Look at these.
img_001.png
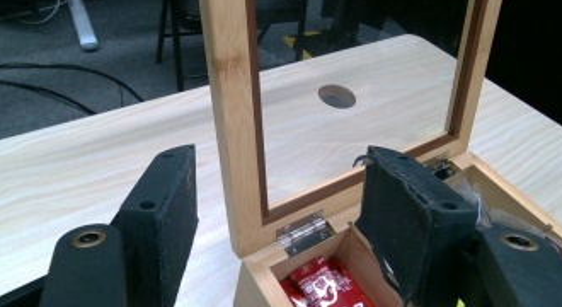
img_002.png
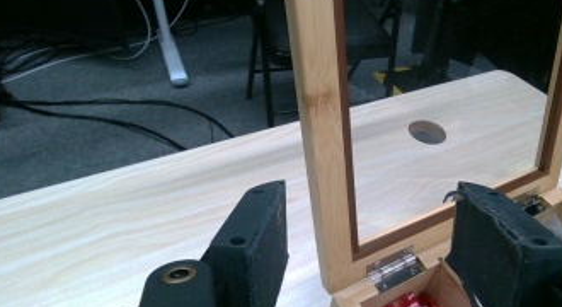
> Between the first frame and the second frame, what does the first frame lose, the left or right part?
left
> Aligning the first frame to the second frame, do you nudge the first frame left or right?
right
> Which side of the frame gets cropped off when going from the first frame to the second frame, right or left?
right
